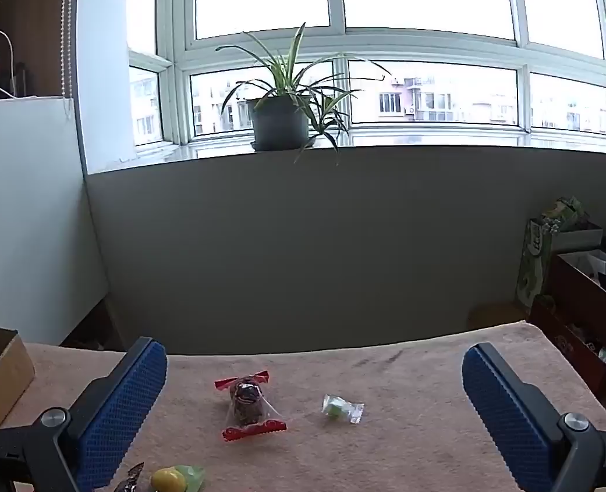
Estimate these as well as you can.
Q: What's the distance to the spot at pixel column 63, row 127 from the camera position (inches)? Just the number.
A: 26.7
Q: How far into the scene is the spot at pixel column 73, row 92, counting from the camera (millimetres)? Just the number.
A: 690
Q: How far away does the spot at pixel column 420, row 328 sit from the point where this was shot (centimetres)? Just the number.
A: 90.7
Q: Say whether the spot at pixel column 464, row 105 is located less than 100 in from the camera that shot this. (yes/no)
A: Yes.
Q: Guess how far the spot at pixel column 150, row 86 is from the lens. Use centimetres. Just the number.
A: 128.3
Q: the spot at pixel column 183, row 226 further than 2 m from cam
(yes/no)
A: No.
